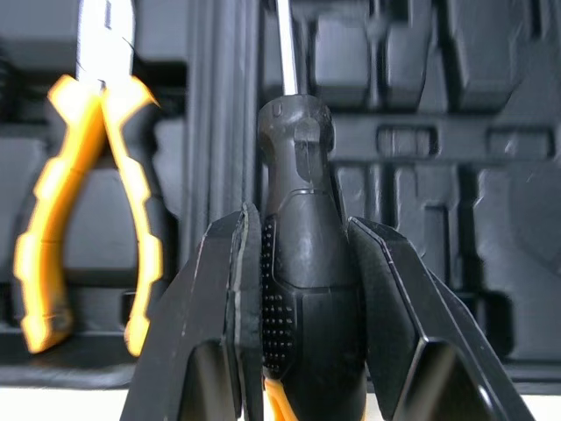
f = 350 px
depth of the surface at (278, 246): 7.9 cm.
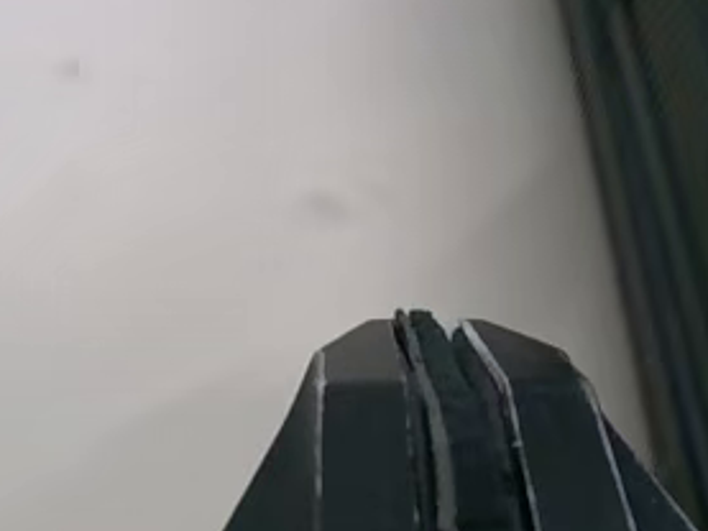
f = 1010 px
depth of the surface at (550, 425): 6.8 cm.
